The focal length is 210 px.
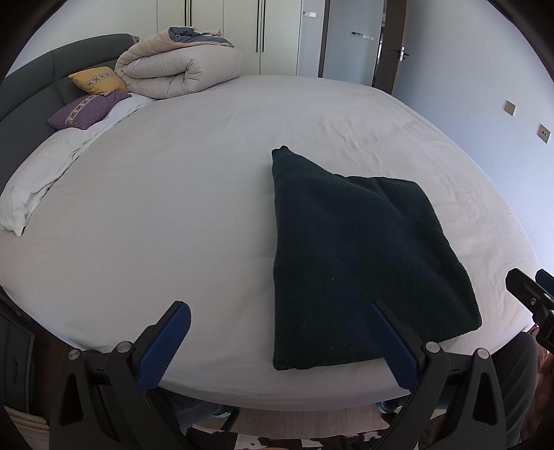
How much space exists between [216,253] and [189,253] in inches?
1.36

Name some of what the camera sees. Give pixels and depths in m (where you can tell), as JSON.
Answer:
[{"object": "rolled beige duvet", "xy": [176, 65]}, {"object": "white bed", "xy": [172, 194], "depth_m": 0.303}, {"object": "white pillow", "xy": [30, 180]}, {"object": "dark green knitted garment", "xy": [359, 255]}, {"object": "purple cushion", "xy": [86, 109]}, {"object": "yellow cushion", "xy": [99, 81]}]

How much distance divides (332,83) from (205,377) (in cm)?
147.9

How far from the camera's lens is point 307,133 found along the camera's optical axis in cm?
45.0

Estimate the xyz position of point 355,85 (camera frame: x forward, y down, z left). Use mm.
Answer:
(1068, -1022, -509)

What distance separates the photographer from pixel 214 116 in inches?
21.43

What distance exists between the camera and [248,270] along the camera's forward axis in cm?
22.5

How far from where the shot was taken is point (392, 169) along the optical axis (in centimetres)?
36.0

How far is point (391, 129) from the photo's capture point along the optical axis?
1.773 feet

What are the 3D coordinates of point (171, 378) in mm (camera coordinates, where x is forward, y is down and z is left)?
(147, 126, 98)

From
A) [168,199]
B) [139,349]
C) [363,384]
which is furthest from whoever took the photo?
[168,199]

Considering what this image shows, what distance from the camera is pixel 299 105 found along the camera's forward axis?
627 millimetres

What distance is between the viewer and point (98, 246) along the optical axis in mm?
230

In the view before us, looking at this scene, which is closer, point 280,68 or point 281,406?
point 281,406

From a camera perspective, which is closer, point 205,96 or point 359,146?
point 359,146

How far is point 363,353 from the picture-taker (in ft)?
0.51

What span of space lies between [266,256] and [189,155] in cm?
29.1

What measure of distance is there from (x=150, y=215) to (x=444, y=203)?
0.50m
